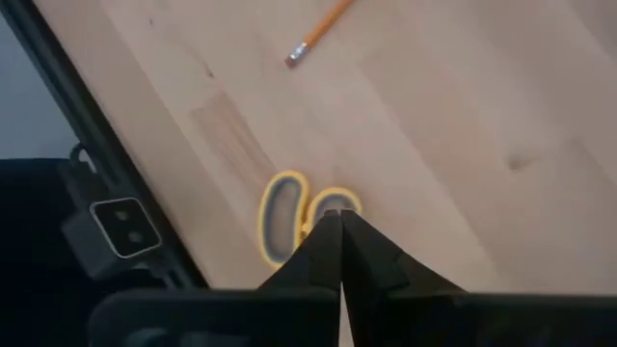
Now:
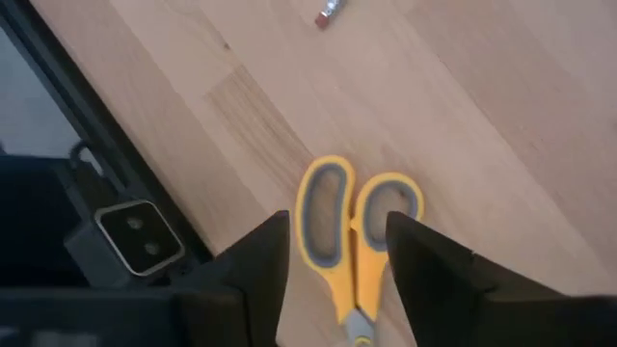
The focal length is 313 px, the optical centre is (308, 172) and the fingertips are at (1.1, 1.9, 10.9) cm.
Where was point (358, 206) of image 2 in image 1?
[309, 213]
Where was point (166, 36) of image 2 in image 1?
[161, 61]
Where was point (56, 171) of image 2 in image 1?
[58, 169]
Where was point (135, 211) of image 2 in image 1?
[123, 206]
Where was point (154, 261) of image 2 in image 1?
[137, 248]
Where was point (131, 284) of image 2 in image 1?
[115, 264]
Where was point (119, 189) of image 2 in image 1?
[109, 186]
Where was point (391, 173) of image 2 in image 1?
[338, 187]
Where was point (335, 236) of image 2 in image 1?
[289, 237]
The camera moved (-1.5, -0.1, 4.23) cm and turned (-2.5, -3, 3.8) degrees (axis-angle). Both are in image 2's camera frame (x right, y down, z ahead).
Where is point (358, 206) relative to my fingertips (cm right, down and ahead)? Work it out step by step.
Match in image 1: (309, 213)
Lens distortion: small
With the camera's turn undone = (309, 213) rotated by (2.5, 3, -3.8) degrees = (328, 199)
Disparity in x = 328 − 358 = -30 px
Pixels from centre = 328 − 308 = 20 px
Depth = (focal length × move right − pixels from centre × move ahead) / disparity = (313 × (-1.5) − 20 × 4.23) / (-30) = (-469.5 − 84.6) / (-30) = -554.1 / (-30) = 18.5 cm
Right of the camera = (x − centre x) × depth / focal length = (358 − 308) × 18.5 / 313 = 3.0 cm
Down from the camera = (y − centre y) × depth / focal length = (206 − 172) × 18.5 / 313 = 2.0 cm
From the fingertips = (right, down, depth) − fingertips = (3.0, 2.0, 18.5) − (1.1, 1.9, 10.9) = (1.9, 0.1, 7.6) cm
Between the fingers? no
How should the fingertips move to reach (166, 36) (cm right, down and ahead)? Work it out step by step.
Match in image 1: (161, 61)
Lens distortion: small
With the camera's turn undone = (161, 61) rotated by (2.5, 3, -3.8) degrees = (171, 58)
Disparity in y = 58 − 36 = 22 px
Pixels from centre = 58 − 172 = -114 px
Depth = (focal length × move down − pixels from centre × move ahead) / disparity = (313 × (-0.1) − (-114) × 4.23) / 22 = (-31.3 − (-482.22)) / 22 = 450.92 / 22 = 20.5 cm
Right of the camera = (x − centre x) × depth / focal length = (166 − 308) × 20.5 / 313 = -9.3 cm
Down from the camera = (y − centre y) × depth / focal length = (36 − 172) × 20.5 / 313 = -8.9 cm
From the fingertips = (right, down, depth) − fingertips = (-9.3, -8.9, 20.5) − (1.1, 1.9, 10.9) = (-10.4, -10.8, 9.6) cm
Between the fingers? no
